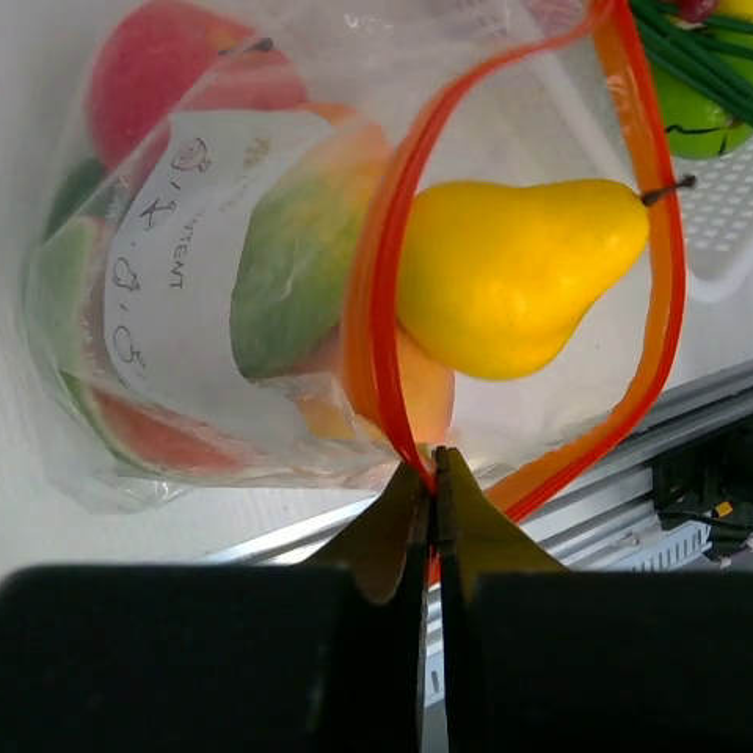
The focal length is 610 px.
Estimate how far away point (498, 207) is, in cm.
20.4
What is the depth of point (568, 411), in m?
0.459
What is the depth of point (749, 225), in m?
0.387
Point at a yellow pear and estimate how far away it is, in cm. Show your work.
Position in the image: (504, 267)
Endpoints: (543, 186), (548, 363)
Size in the image = sqrt((548 - 543)^2 + (363 - 186)^2) = 177 px
Physical size ≈ 6.2 cm
Distance from the camera = focal length * physical size / size in the image = 610 * 6.2 / 177 = 21.4 cm
